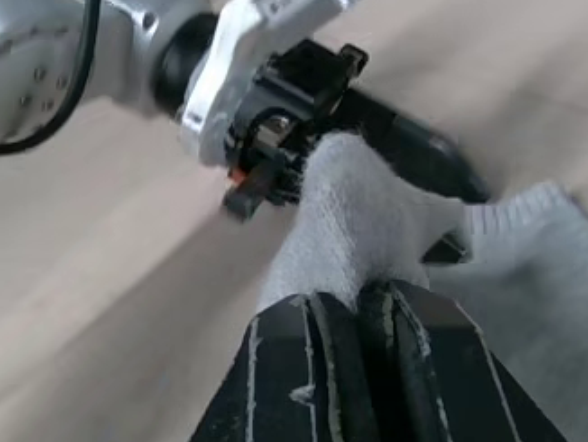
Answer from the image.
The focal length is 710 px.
Need to know if point 330,260 is further from the camera than point 49,80.
no
what depth is point 291,266 at
Report lengths in cm. Digits only.
10.2
Point 80,441 vs point 413,414: how much deeper into the scene is the first? Report lengths in cm. Digits only.
21.3
Not the pixel distance, the real one: how far is point 197,289 from point 413,414? Report lengths in cm. Digits only.
25.6
From the camera, how far is point 197,289? Report lengths in cm. Digits only.
31.8
Distance, point 17,361 to point 80,441? Report lengths in cm. Digits only.
7.8
Quick one: depth of point 17,361? Report lengths in cm. Digits only.
33.9
